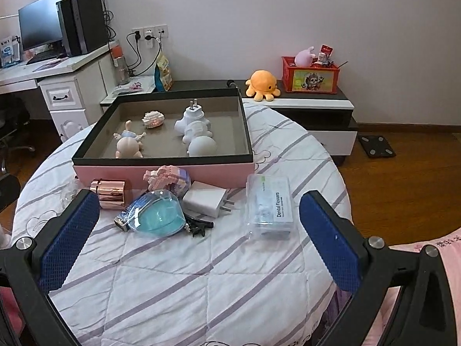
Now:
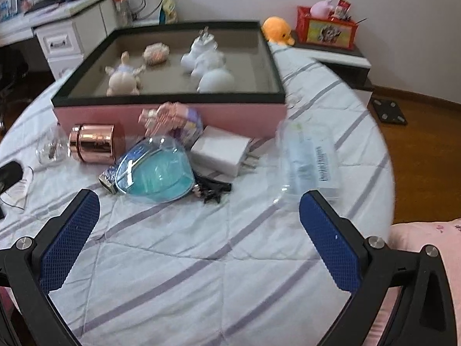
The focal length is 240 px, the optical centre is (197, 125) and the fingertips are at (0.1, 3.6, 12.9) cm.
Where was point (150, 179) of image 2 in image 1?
[153, 220]
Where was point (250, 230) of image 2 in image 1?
[227, 254]
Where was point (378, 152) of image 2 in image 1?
[334, 191]
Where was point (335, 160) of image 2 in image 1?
[290, 201]
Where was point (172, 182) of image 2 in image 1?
[169, 221]
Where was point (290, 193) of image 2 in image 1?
[257, 227]
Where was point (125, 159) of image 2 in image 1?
[133, 207]
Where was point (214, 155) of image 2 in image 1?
[200, 202]
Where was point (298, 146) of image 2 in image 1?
[262, 193]
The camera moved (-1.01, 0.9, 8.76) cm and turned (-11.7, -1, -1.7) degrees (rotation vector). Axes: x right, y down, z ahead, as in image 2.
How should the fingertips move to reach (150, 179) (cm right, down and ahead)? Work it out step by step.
Match in image 1: (153, 220)
Lens distortion: too large to triangulate
Estimated depth ≈ 22.2 cm
Right of the camera ≈ -4.5 cm
Down from the camera ≈ 5.2 cm
From the fingertips = (right, down, depth) - fingertips = (-4.5, 5.2, 22.2) - (0.1, 3.6, 12.9) = (-4.6, 1.6, 9.3) cm
Between the fingers? no
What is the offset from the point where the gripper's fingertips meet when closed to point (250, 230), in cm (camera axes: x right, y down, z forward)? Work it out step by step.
Match in image 1: (227, 254)
Lens distortion: too large to triangulate
Estimated depth ≈ 18.4 cm
Right of the camera ≈ 4.5 cm
Down from the camera ≈ 8.9 cm
From the fingertips = (right, down, depth) - fingertips = (4.5, 8.9, 18.4) - (0.1, 3.6, 12.9) = (4.4, 5.3, 5.5) cm
Between the fingers? no
